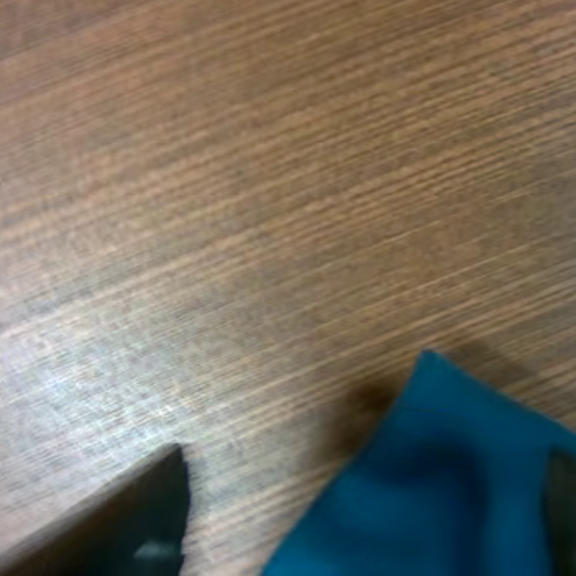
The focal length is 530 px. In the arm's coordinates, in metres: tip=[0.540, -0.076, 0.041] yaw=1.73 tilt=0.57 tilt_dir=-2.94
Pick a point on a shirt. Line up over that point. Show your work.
Shirt: pixel (437, 461)
Spot straight below the gripper: (370, 428)
Gap right in the picture ≈ 0.017 m
Gap up in the picture ≈ -0.007 m
Picture right, in the arm's axes = (cos(yaw), sin(yaw)) = (cos(1.73), sin(1.73)) = (-0.159, 0.987)
Picture up, in the arm's axes = (-sin(yaw), cos(yaw)) = (-0.987, -0.159)
Move = gap right × picture right + gap up × picture up = 0.017 × (-0.159, 0.987) + (-0.007) × (-0.987, -0.159) = (0.004, 0.018) m
Goal = tip + move = (0.540, -0.076) + (0.004, 0.018) = (0.544, -0.058) m
Distance to move = √(0.004² + 0.018²) = 0.018 m
Lined up before moving (within 0.02 m)? 0.018 < 0.02, so yes
